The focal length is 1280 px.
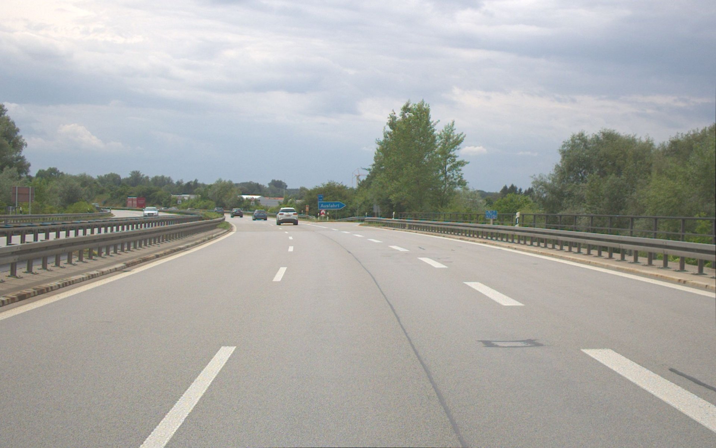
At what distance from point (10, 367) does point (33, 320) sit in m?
5.11

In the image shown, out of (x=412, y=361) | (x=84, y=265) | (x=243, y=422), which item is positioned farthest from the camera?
(x=84, y=265)

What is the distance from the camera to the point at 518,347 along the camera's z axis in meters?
13.7

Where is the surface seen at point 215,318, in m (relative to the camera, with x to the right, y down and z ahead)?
(-1.89, 1.33, 17.28)

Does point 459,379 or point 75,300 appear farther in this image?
point 75,300

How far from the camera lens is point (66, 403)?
990cm

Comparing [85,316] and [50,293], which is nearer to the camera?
[85,316]

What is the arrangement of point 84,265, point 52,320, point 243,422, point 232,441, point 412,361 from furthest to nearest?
1. point 84,265
2. point 52,320
3. point 412,361
4. point 243,422
5. point 232,441

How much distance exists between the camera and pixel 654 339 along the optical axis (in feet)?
47.1

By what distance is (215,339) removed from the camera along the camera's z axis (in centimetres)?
1470

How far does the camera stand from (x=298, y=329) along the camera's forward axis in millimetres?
15867

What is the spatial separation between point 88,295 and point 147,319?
498cm

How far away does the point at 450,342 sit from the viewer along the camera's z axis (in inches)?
562

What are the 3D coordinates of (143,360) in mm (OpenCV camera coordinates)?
(-2116, 1395, 12762)

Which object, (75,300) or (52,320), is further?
(75,300)

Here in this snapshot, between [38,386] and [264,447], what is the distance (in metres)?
3.49

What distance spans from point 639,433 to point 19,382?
216 inches

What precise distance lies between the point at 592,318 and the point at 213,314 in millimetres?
5220

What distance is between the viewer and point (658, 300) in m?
20.1

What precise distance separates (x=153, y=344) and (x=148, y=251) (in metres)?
23.5

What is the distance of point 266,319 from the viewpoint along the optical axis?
1718 centimetres

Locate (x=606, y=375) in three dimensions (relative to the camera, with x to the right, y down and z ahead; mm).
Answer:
(2235, 1379, 11379)

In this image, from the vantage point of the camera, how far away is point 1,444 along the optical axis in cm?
829
